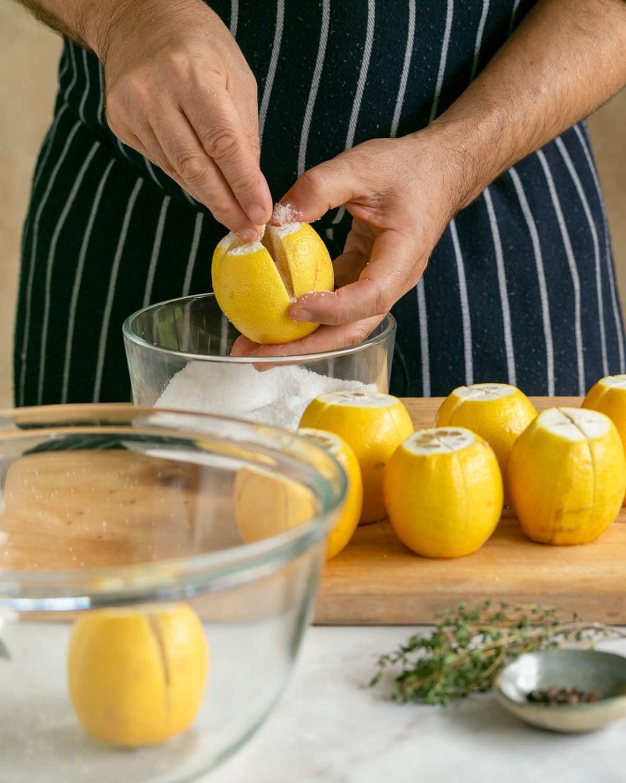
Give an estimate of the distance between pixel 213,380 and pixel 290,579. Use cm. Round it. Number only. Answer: 27
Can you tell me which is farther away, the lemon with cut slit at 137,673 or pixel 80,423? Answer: pixel 80,423
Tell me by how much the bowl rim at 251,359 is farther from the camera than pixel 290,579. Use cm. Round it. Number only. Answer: 24
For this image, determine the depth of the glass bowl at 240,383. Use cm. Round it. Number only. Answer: 85
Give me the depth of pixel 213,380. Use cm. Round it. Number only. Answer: 85
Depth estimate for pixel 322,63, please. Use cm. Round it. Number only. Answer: 105
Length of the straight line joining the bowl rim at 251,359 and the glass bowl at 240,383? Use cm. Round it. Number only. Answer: 2
